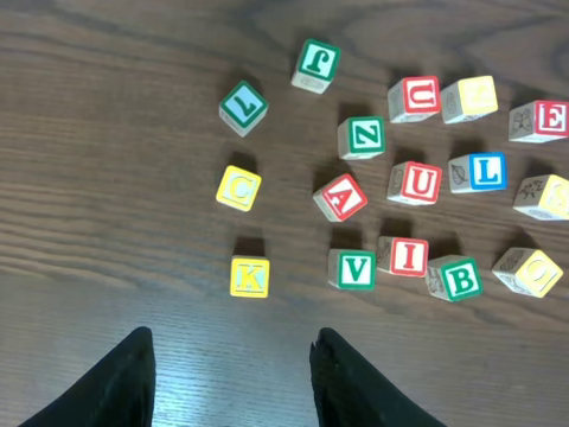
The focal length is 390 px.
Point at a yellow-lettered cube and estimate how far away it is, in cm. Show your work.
Position in the image: (240, 185)
Opposite edges: (231, 207), (245, 171)
Span in the image = sqrt((245 - 231)^2 + (207 - 171)^2) = 39 px
Real span ≈ 3.1 cm
Distance from the camera = focal length * real span / span in the image = 390 * 3.1 / 39 = 31.0 cm
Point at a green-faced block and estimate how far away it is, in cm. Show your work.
Position in the image: (352, 271)
Opposite edges: (328, 269), (376, 269)
Span in the image = 376 - 328 = 48 px
Real span ≈ 3.7 cm
Distance from the camera = focal length * real span / span in the image = 390 * 3.7 / 48 = 30.1 cm
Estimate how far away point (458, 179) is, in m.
0.333
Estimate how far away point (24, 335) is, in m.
0.333
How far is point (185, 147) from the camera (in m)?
0.342
